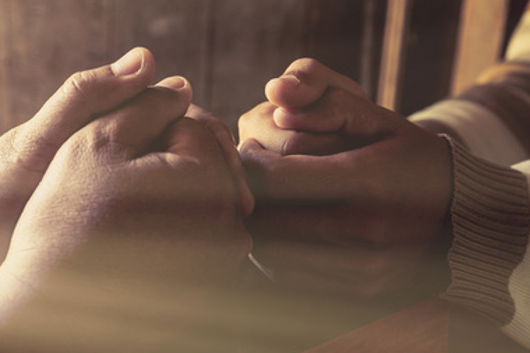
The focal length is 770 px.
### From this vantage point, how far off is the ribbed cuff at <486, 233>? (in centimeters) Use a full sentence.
Measured from the camera, the ribbed cuff at <486, 233> is 36.5 cm away.

